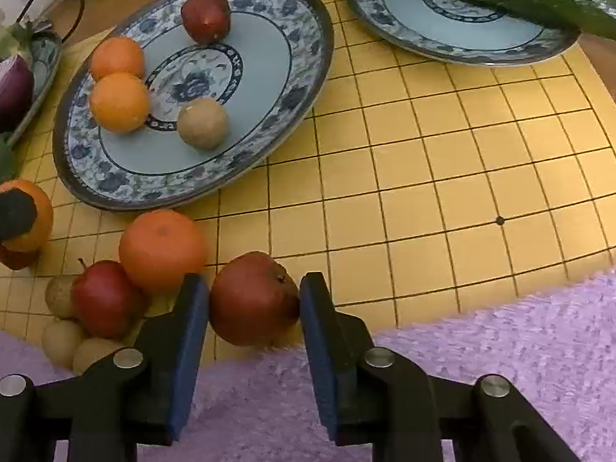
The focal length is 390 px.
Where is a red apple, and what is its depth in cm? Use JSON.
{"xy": [253, 298], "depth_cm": 11.8}
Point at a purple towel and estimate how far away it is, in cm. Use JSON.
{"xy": [541, 393], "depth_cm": 8.9}
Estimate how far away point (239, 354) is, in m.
0.140
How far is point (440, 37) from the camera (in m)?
0.175
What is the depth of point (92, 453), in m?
0.050
